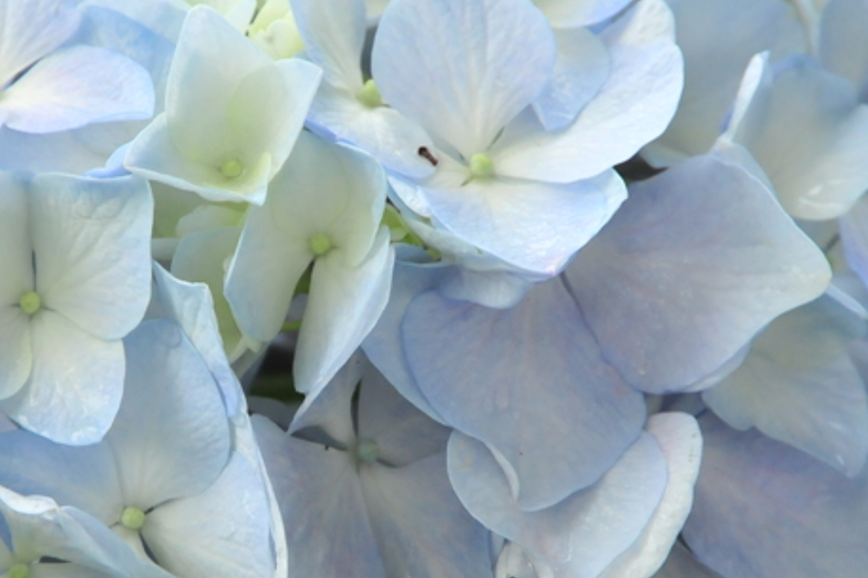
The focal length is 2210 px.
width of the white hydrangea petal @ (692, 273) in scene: 2 cm
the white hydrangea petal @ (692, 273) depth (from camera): 18 cm
